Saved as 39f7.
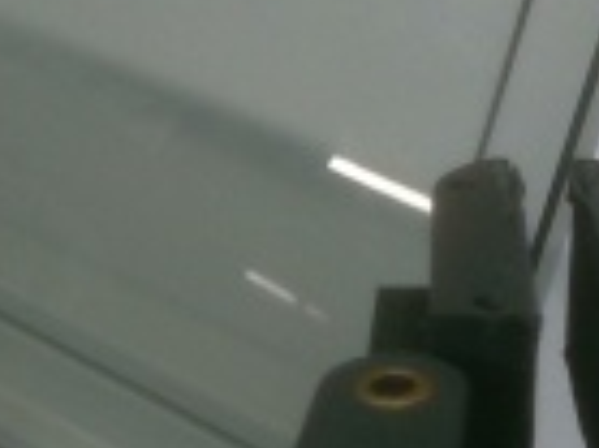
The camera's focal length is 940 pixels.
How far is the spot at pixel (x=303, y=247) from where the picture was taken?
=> 198 millimeters
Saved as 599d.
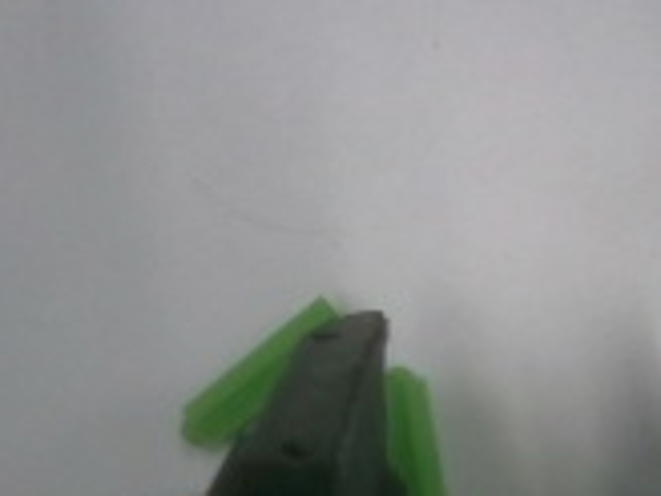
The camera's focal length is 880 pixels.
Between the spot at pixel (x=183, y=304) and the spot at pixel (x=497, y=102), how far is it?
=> 53 millimeters
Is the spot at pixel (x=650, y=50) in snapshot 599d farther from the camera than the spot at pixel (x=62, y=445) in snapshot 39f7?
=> No
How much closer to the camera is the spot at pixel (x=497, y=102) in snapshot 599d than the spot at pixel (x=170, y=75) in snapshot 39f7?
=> 102 millimeters
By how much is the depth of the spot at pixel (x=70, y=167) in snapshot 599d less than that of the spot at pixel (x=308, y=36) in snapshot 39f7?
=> 94 millimeters
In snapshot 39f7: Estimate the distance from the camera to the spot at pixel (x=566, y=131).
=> 199 millimeters
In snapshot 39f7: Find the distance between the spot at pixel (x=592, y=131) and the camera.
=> 197 millimeters
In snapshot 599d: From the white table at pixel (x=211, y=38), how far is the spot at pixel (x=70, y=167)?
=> 28 millimeters
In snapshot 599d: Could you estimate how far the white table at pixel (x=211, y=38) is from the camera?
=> 137 millimeters
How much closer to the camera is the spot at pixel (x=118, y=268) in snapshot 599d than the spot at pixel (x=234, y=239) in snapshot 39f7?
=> 74 millimeters
